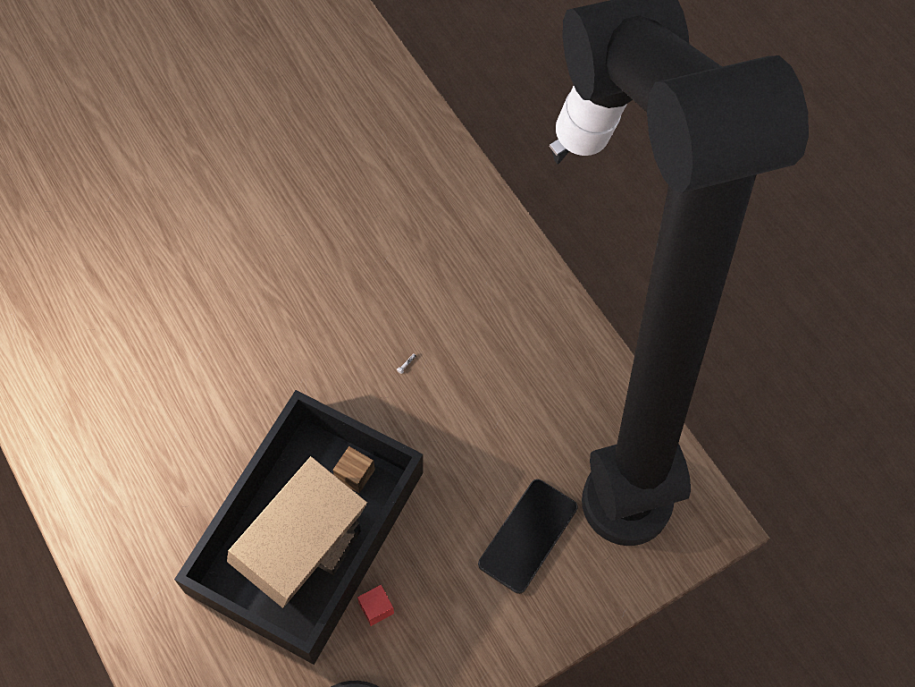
Comparing how far the spot at pixel x=859, y=499 and the cube at x=375, y=605 are from the camera, the nearer is the cube at x=375, y=605.
The depth of the phone at x=527, y=536 is 1.6 meters.
Taking the box at x=296, y=531 as the reference, the spot at pixel x=832, y=129 is farther away by 1.4 meters.
The spot at pixel x=252, y=621 lies at roughly 1.5 meters from the camera.
In the real scene, the phone at x=527, y=536 and the box at x=296, y=531 are separated by 0.3 meters, point to point.
The spot at pixel x=730, y=245 lies at roughly 1.1 meters from the camera.
The camera's distance to the spot at pixel x=348, y=11 is greater than its distance to the spot at pixel x=320, y=597 by 0.4 meters.
The distance between the camera and the spot at pixel x=238, y=588 comes out to 1.6 meters.
